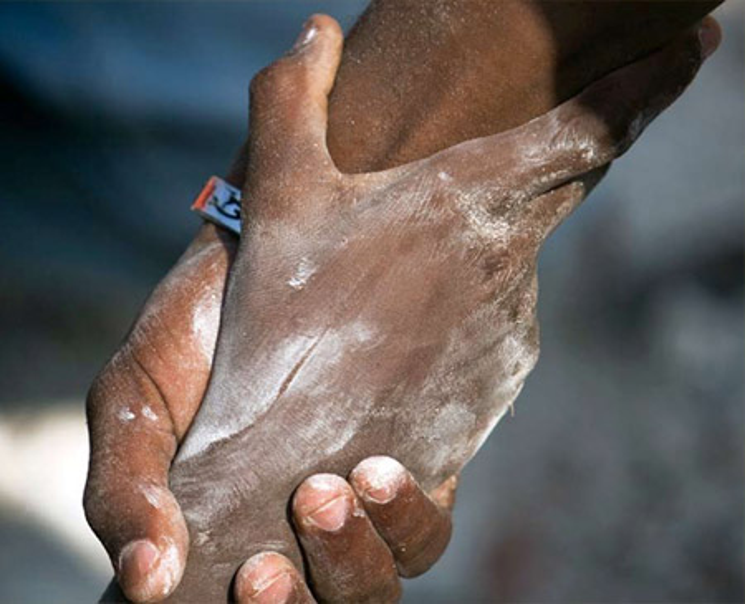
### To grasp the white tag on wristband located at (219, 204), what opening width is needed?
11 millimeters.

